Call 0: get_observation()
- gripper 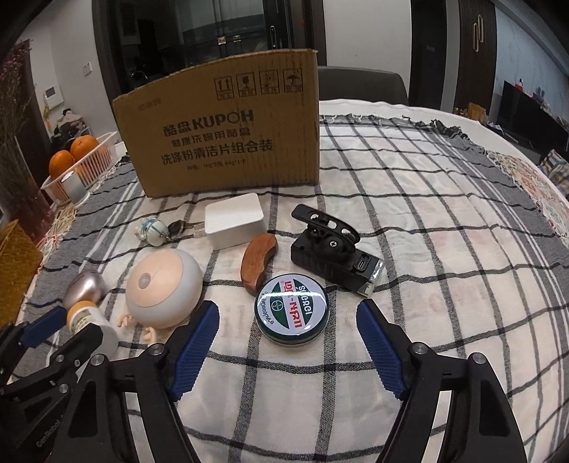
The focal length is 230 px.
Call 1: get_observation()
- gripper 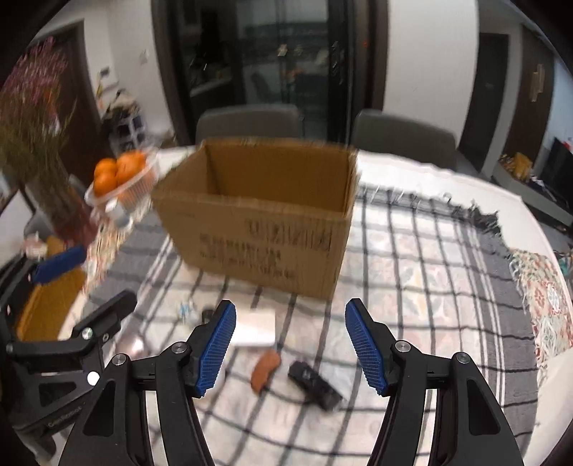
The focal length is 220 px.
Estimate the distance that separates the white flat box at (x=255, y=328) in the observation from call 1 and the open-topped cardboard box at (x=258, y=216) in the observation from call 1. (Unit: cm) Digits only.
13.7
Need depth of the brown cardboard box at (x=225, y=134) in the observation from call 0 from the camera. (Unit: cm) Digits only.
21.3
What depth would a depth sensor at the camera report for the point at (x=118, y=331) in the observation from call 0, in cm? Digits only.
14.4
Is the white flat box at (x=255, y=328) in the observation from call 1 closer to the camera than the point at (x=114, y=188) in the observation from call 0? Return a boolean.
True
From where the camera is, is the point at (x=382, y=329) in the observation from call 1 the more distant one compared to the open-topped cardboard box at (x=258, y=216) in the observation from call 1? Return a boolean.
False
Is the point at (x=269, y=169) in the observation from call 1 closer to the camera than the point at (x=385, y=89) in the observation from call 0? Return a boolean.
True
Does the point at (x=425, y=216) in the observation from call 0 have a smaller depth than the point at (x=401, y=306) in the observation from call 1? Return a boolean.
True
